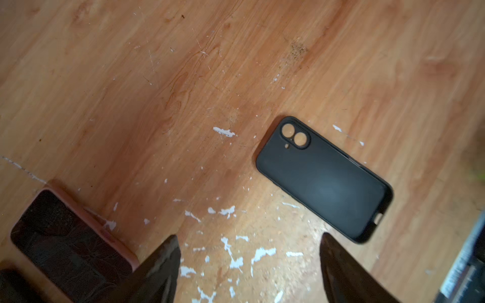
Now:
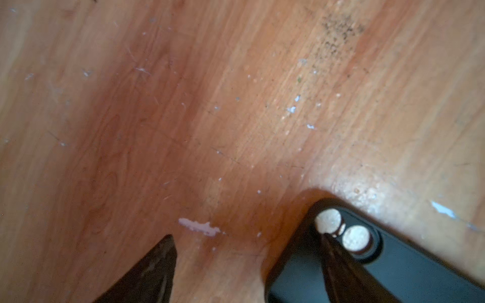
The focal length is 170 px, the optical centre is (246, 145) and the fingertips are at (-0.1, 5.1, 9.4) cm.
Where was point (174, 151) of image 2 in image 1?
[215, 93]
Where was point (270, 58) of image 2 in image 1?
[267, 56]
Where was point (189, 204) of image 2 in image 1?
[220, 120]
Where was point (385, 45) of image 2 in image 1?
[316, 57]
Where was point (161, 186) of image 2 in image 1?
[205, 110]
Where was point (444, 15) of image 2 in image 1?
[338, 49]
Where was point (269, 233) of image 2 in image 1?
[260, 136]
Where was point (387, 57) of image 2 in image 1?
[316, 62]
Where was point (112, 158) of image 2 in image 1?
[180, 93]
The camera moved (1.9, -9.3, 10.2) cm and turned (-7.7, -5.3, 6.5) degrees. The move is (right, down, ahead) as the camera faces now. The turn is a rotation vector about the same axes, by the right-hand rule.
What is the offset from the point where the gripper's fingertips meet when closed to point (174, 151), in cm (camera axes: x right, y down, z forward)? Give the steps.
Match in image 1: (215, 93)
Lens distortion: small, but non-square pixels can throw off triangulation
Depth by eye: about 11.3 cm
Right of the camera = (x - centre x) * depth / focal length = (174 - 246) * 11.3 / 170 = -4.8 cm
Down from the camera = (y - centre y) * depth / focal length = (151 - 145) * 11.3 / 170 = 0.4 cm
From the fingertips = (right, down, depth) - fingertips = (-4.8, 0.4, 11.3) - (-0.1, 5.1, 9.4) = (-4.7, -4.7, 1.9) cm
Would the fingertips close on that exact spot? no
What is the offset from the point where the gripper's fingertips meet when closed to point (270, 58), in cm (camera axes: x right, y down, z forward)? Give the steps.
Match in image 1: (267, 56)
Lens distortion: small, but non-square pixels can throw off triangulation
Depth by eye: about 10.2 cm
Right of the camera: about 1.4 cm
Down from the camera: about -4.9 cm
From the fingertips = (right, down, depth) - fingertips = (1.4, -4.9, 10.2) - (-0.1, 5.1, 9.4) = (1.5, -10.0, 0.8) cm
Would the fingertips close on that exact spot? no
